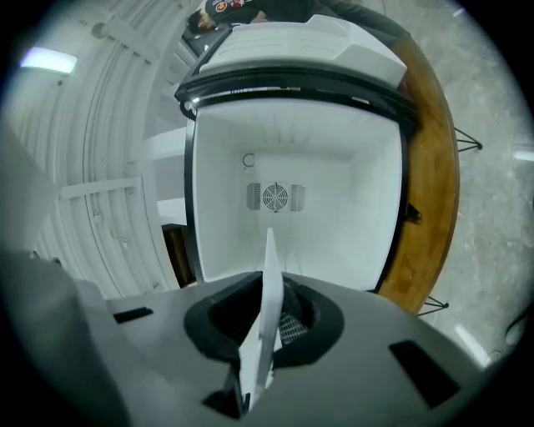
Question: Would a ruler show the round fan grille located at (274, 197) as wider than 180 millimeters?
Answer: no

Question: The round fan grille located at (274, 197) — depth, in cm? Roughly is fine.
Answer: 42 centimeters

